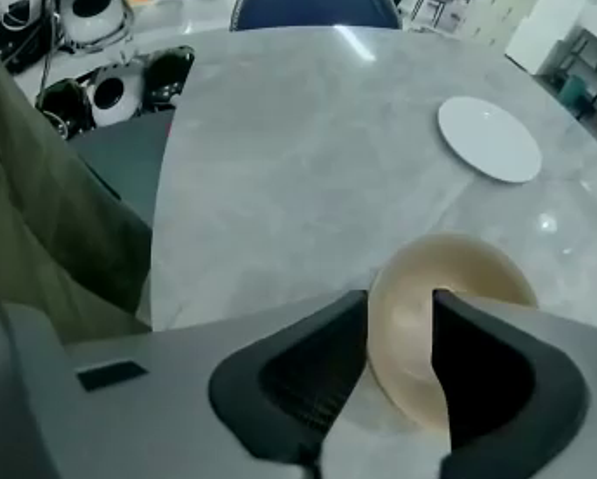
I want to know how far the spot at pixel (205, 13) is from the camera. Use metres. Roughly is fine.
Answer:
1.06 m
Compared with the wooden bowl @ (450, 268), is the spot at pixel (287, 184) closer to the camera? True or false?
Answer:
False
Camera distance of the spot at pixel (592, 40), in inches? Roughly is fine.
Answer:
38 in
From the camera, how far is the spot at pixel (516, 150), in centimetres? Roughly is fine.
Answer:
24 cm
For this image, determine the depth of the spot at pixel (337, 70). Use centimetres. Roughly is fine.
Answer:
31 cm
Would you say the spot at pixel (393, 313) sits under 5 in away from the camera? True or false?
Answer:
False
